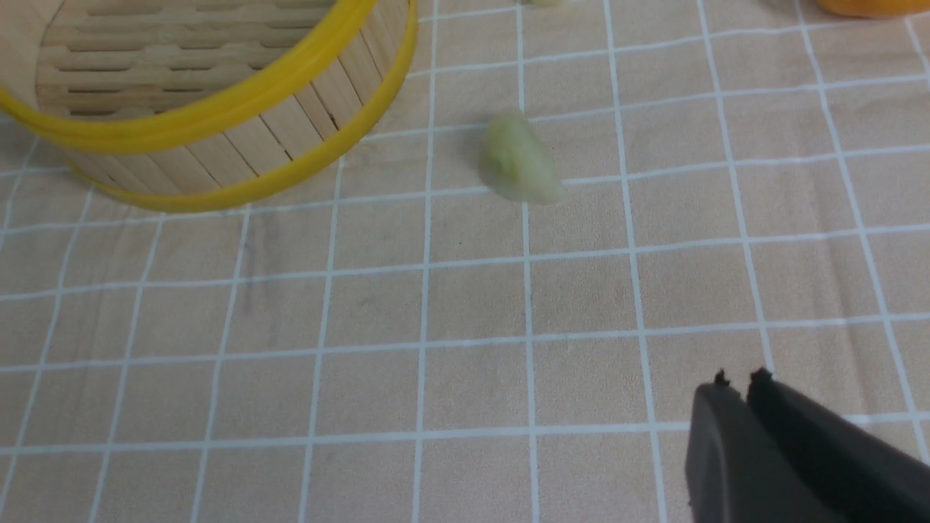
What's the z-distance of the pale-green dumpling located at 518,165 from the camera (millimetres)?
315mm
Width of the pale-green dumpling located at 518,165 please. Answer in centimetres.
3cm
